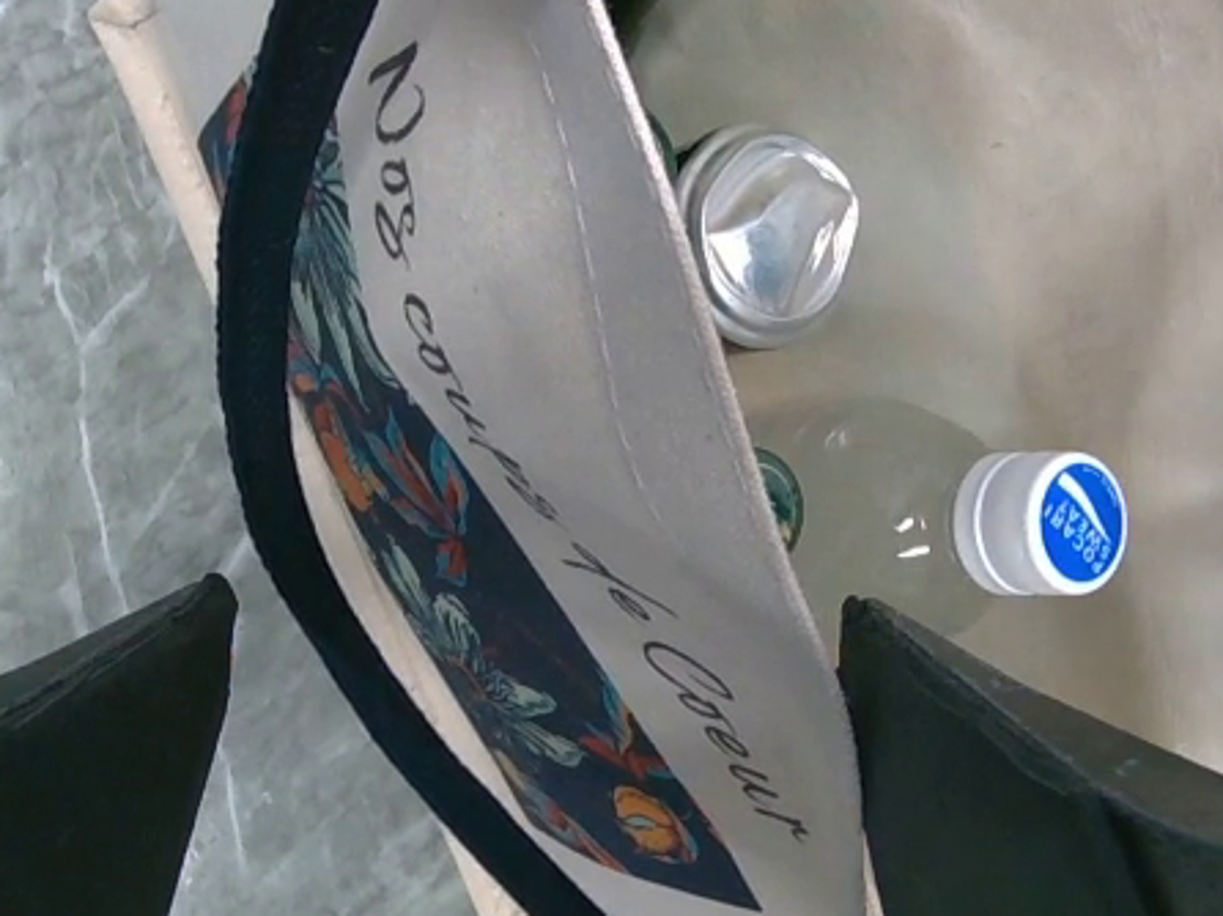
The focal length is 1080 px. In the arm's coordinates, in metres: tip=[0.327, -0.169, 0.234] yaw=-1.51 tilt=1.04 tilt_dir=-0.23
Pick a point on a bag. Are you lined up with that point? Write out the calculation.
Bag: at (1142, 130)
Going straight down, the gripper lands at: (256, 592)
Gap right in the image ≈ 0.156 m
Gap up in the image ≈ 0.109 m
Image right, in the arm's axes = (cos(yaw), sin(yaw)) = (cos(-1.51), sin(-1.51)) = (0.061, -0.998)
Image up, in the arm's axes = (-sin(yaw), cos(yaw)) = (0.998, 0.061)
Move = gap right * image right + gap up * image up = 0.156 * (0.061, -0.998) + 0.109 * (0.998, 0.061) = (0.118, -0.149) m
New position = tip + move = (0.327, -0.169) + (0.118, -0.149) = (0.445, -0.318) m
Length of the move = sqrt(0.118^2 + (-0.149)^2) = 0.190 m
Lined up (within 0.02 m)? 0.190 >= 0.02, so no
